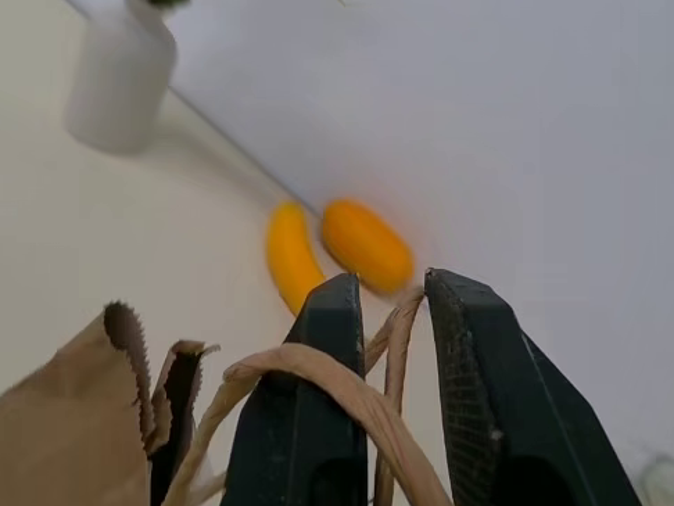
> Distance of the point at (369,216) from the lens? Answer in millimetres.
Around 564 millimetres.
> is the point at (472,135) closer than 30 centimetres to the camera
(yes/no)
No
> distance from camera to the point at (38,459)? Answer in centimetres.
The depth is 12.7 centimetres.
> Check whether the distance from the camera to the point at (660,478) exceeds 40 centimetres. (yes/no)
Yes
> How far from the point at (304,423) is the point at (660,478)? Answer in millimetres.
Somewhere around 562 millimetres.
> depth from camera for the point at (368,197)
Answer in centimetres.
I'd estimate 57.9 centimetres.
